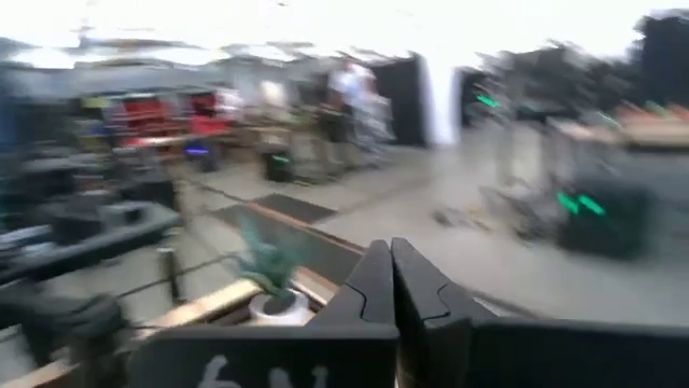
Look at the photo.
Measured from the camera, the point at x=614, y=343 is 0.03 m away.
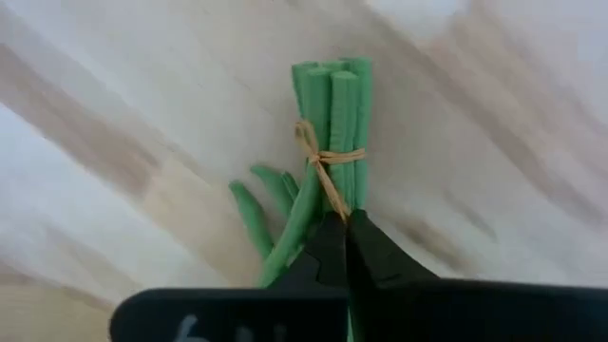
Measured from the camera, the point at x=129, y=51 is 0.12 m away.
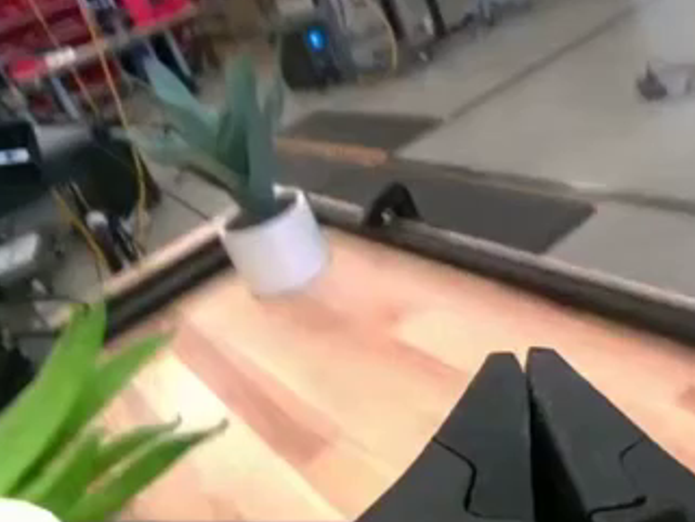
Measured from the camera, the point at x=577, y=85 is 3.75 m away.
